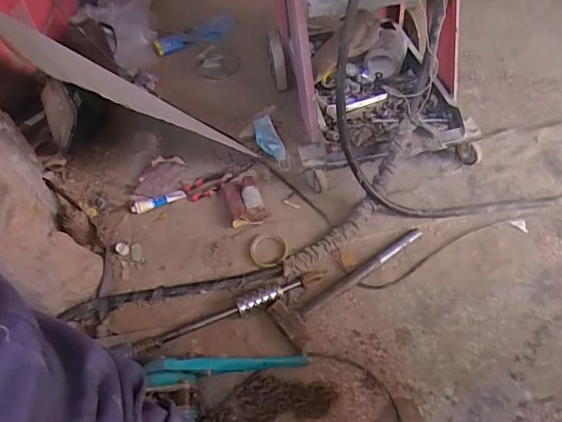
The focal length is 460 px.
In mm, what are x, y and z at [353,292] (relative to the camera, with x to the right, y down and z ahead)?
(159, 178, 1008)

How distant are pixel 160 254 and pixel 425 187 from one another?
68.4 cm

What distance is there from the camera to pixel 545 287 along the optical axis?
0.987m

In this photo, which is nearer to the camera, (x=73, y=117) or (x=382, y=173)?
(x=382, y=173)

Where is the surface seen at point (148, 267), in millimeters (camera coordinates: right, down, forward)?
(-314, 133, 1084)

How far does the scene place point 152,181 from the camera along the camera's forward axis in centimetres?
130.8

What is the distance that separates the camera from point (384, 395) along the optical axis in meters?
0.874

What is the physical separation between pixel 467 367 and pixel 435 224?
0.337 m

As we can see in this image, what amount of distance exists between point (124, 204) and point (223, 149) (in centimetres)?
31.4

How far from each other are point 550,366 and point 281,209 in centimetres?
67.6

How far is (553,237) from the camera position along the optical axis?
3.498ft

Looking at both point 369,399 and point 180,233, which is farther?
point 180,233

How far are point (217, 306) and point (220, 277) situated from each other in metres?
0.072

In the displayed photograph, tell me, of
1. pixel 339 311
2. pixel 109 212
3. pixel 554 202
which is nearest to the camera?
pixel 339 311

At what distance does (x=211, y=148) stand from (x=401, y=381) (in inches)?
32.02

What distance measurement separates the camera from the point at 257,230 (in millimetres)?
1120

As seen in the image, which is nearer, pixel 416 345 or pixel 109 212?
pixel 416 345

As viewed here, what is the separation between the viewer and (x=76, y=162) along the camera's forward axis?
1.397 metres

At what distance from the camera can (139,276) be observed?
1079mm

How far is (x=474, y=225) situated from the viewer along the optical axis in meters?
1.098

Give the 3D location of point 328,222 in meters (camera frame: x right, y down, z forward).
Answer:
(0.120, 0.029, 1.157)

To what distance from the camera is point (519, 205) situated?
1.123 metres

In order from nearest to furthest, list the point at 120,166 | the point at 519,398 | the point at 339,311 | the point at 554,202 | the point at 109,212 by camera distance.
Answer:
the point at 519,398, the point at 339,311, the point at 554,202, the point at 109,212, the point at 120,166
